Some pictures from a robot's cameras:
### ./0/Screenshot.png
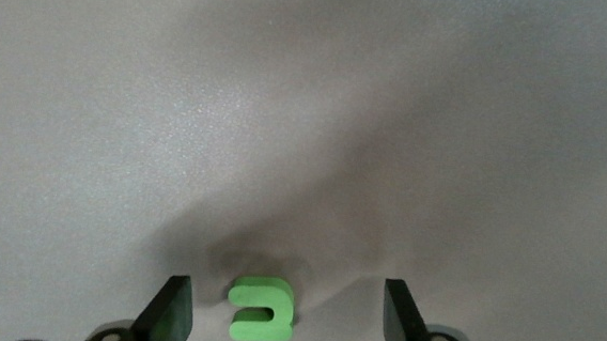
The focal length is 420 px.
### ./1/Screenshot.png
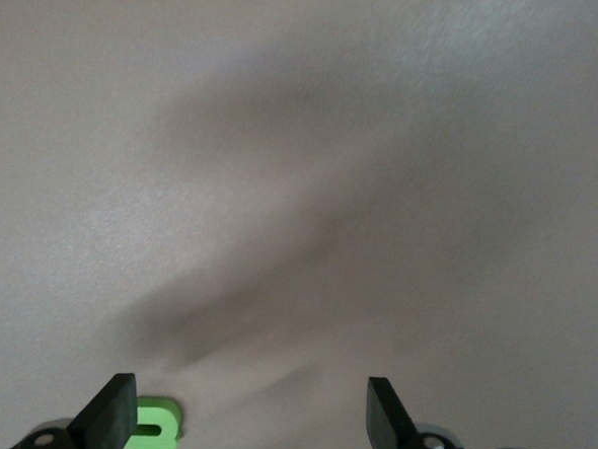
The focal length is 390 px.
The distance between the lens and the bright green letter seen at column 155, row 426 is 183 mm.
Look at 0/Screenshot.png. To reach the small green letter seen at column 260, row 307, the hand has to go left.
